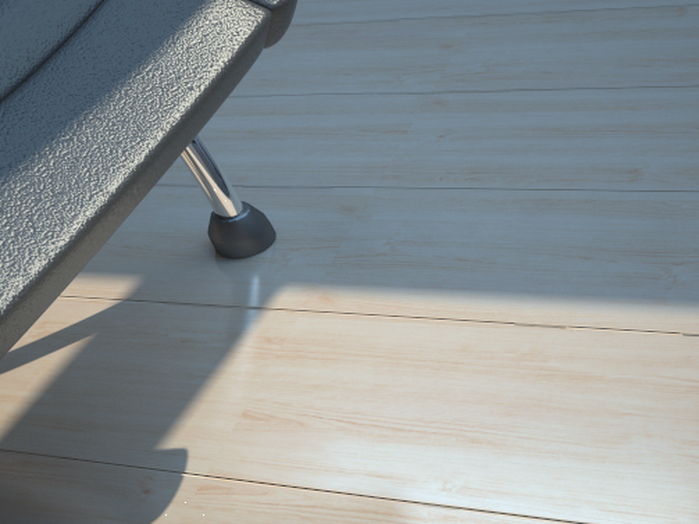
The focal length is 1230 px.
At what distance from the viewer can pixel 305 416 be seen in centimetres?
115

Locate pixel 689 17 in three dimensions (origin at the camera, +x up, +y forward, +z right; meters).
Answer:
(0.34, 1.72, 0.47)

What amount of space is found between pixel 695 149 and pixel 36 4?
77cm

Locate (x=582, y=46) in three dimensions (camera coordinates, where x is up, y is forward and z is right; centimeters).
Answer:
(29, 171, 32)

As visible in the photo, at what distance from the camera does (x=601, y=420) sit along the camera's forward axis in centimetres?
108

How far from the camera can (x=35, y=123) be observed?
905 mm

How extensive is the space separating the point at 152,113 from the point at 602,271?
531 millimetres

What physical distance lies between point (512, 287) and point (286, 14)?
367 millimetres

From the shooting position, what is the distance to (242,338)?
1269 mm

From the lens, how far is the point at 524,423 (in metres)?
1.09

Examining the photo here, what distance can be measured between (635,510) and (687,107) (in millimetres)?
674

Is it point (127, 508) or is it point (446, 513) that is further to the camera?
point (127, 508)

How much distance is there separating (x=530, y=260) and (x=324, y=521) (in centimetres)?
40

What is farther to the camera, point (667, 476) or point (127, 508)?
point (127, 508)

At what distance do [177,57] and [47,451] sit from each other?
1.36 ft

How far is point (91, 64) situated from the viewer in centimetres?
98

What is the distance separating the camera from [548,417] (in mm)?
1089

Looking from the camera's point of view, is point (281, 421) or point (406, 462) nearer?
point (406, 462)

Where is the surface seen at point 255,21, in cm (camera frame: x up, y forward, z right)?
(21, 106, -8)

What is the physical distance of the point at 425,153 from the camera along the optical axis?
60.3 inches

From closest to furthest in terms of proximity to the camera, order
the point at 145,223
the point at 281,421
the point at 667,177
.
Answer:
the point at 281,421 → the point at 667,177 → the point at 145,223

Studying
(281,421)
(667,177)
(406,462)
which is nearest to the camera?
(406,462)

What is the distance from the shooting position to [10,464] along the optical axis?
116 centimetres
